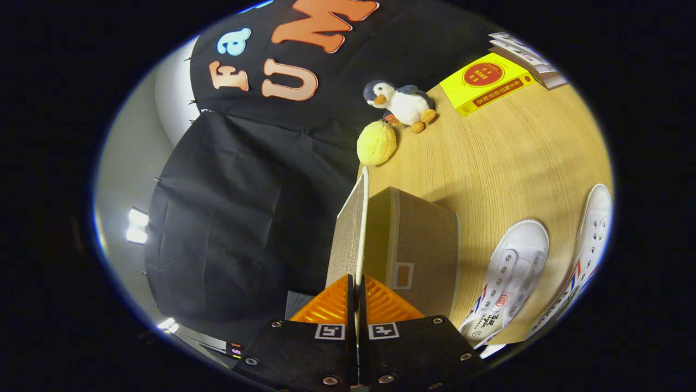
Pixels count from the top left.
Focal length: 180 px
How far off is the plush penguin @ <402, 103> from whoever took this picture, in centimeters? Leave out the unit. 41.9
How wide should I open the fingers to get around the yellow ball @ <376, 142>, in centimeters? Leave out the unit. 13.5
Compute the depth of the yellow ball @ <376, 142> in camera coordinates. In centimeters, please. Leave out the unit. 53.5
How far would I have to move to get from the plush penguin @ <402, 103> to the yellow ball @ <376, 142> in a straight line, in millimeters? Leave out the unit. 169
